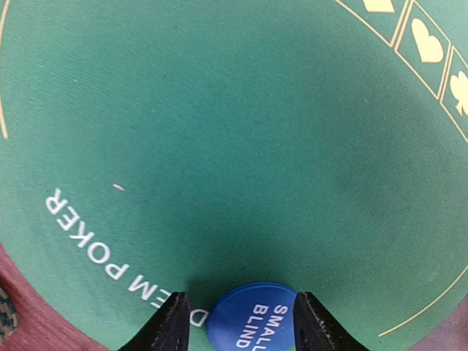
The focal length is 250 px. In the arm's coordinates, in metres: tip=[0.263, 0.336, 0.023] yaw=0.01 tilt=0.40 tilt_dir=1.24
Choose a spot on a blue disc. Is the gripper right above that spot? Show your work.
Blue disc: pixel (251, 319)
Going straight down, the gripper lands at: (240, 301)
Gap right in the picture ≈ 0.005 m
Gap up in the picture ≈ -0.010 m
Picture right, in the arm's axes = (cos(yaw), sin(yaw)) = (cos(0.01), sin(0.01)) = (1.000, 0.010)
Picture up, in the arm's axes = (-sin(yaw), cos(yaw)) = (-0.010, 1.000)
Move = gap right × picture right + gap up × picture up = 0.005 × (1.000, 0.010) + (-0.010) × (-0.010, 1.000) = (0.005, -0.010) m
Goal = tip + move = (0.263, 0.336) + (0.005, -0.010) = (0.268, 0.326) m
Distance to move = √(0.005² + (-0.010)²) = 0.011 m
Lined up (within 0.02 m)? 0.011 < 0.02, so yes
